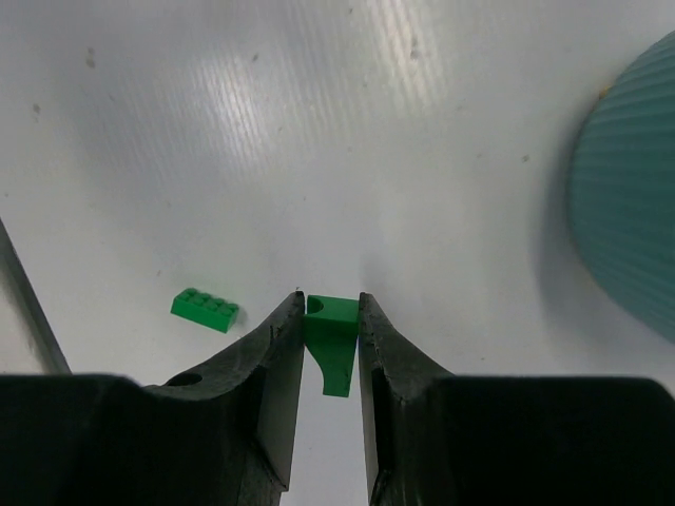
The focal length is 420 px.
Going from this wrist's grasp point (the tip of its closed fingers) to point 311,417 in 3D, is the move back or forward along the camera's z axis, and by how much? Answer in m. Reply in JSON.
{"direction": "back", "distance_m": 0.064}

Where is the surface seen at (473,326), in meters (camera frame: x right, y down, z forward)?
(0.070, 0.041, 0.228)

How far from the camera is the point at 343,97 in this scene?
0.204 metres

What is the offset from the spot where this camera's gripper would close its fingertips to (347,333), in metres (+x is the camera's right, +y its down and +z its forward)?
(0.006, 0.002, -0.046)

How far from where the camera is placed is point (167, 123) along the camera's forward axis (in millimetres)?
211

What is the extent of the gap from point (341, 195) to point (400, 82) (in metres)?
0.062

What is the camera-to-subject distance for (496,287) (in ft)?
0.728

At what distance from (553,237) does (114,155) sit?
23.3 centimetres

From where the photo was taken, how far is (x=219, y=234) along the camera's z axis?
0.732 feet

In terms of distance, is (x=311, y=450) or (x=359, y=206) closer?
(x=311, y=450)

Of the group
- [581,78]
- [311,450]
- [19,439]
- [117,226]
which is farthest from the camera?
[117,226]

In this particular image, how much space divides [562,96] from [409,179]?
0.083 m

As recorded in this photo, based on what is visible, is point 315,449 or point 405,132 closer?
point 315,449

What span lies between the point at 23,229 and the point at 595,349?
1.063 ft

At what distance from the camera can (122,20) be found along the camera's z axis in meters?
0.201

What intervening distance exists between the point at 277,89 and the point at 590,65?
0.150m

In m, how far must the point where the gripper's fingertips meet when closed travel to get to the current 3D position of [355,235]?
0.076

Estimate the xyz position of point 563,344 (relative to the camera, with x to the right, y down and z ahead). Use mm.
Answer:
(120, 51, 227)

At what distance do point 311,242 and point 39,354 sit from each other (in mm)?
178

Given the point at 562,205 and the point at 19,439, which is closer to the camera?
the point at 19,439

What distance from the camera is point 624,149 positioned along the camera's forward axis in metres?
0.144

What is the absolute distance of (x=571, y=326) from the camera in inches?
8.85

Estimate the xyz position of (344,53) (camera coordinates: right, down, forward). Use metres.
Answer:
(-0.001, -0.095, 0.199)

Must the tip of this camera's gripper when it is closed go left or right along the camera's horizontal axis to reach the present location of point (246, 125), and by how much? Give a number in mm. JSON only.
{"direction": "left", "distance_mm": 45}

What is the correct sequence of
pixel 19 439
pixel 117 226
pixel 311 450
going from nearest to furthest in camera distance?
pixel 19 439, pixel 311 450, pixel 117 226

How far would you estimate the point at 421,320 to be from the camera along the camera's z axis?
0.228 m

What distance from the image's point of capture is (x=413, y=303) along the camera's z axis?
0.226 metres
